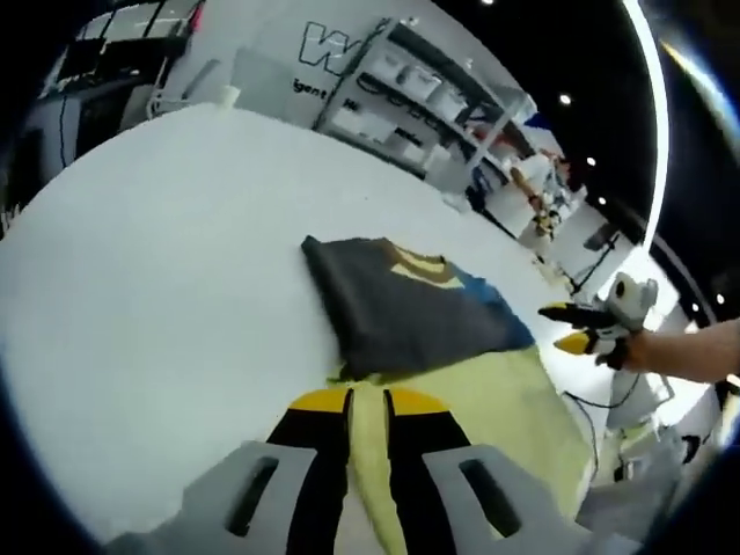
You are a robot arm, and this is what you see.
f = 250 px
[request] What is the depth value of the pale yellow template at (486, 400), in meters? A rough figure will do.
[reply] 0.20
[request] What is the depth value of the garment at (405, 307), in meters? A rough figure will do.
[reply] 0.25
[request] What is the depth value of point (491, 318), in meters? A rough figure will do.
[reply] 0.33
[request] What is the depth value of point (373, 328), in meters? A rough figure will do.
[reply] 0.19
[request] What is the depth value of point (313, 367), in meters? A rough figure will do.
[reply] 0.15
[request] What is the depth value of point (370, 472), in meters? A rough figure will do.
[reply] 0.11
